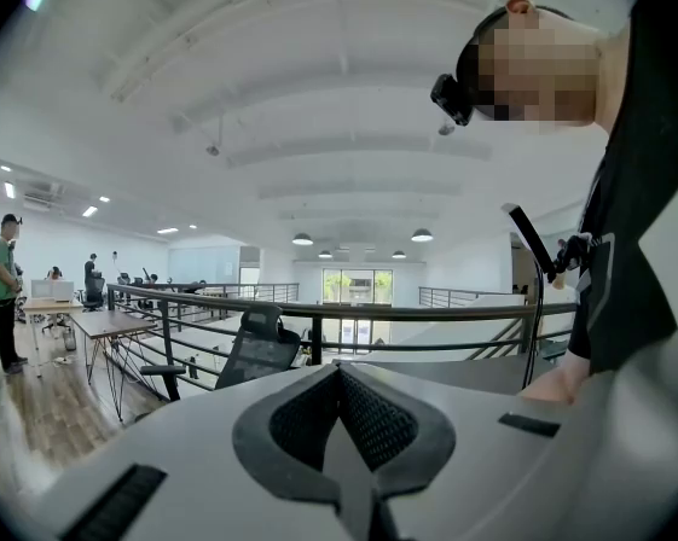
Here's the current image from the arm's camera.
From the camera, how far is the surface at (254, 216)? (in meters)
The distance from the camera to the surface at (254, 216) is 4.93 m.
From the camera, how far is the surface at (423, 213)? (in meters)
The distance from the camera to the surface at (423, 213) is 5.61 m.
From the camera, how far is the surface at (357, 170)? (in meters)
The distance from the camera to the surface at (357, 170) is 4.03 m.
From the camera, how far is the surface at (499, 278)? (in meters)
The distance from the camera to the surface at (499, 278) is 3.28 m.
